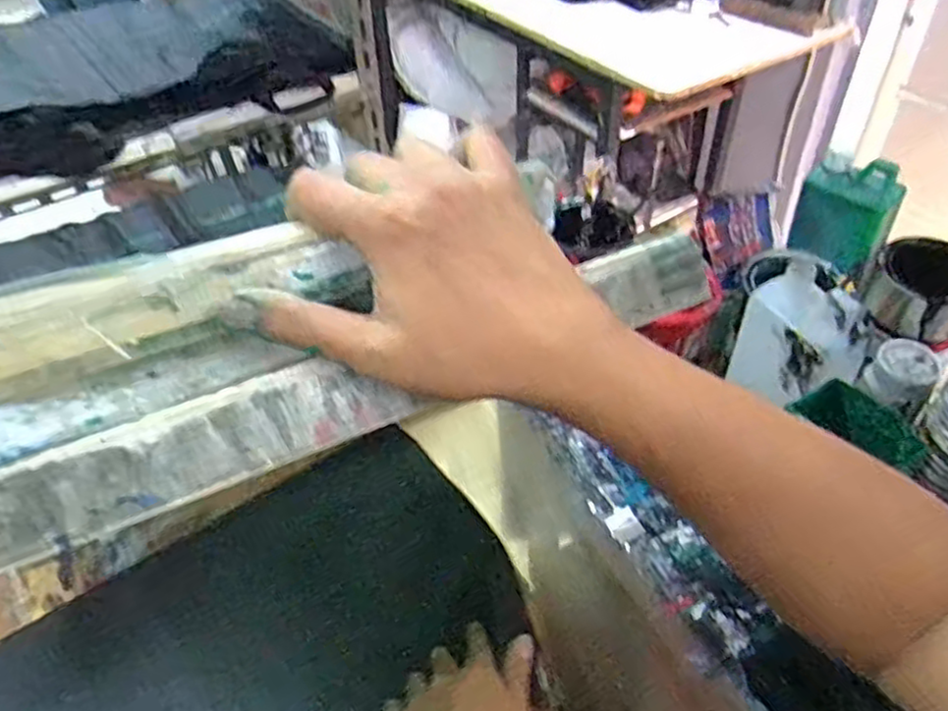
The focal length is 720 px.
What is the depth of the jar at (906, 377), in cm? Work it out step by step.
Endpoints: (923, 344), (880, 403)
Physical size: about 7.4 cm
Size in the image = sqrt((923 - 880)^2 + (403 - 344)^2) = 73 px
Distance = focal length * physical size / size in the image = 720 * 7.4 / 73 = 73.0 cm
